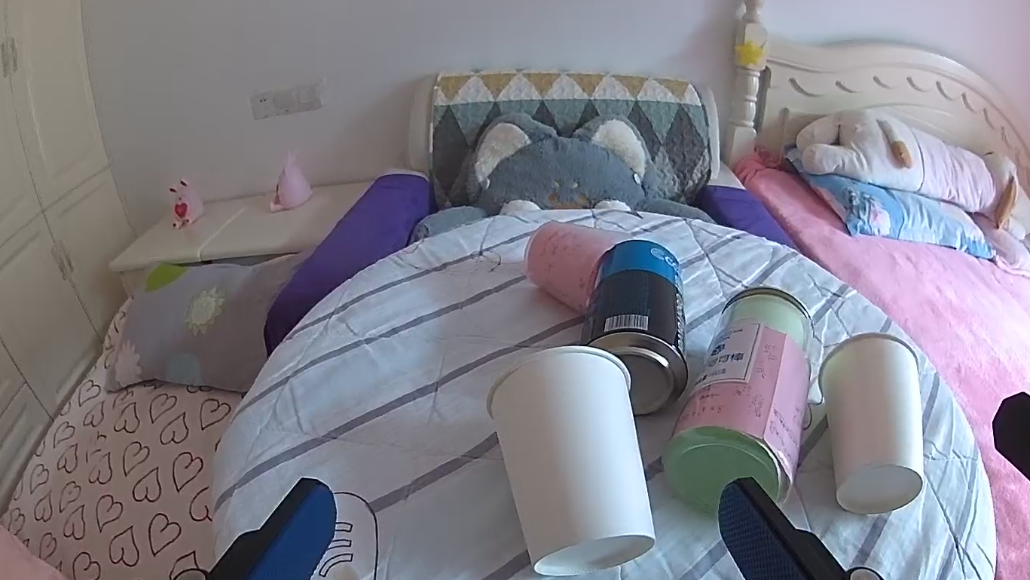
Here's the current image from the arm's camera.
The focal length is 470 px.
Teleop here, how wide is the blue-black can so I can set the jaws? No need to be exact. 0.06 metres
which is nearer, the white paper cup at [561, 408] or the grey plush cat The white paper cup
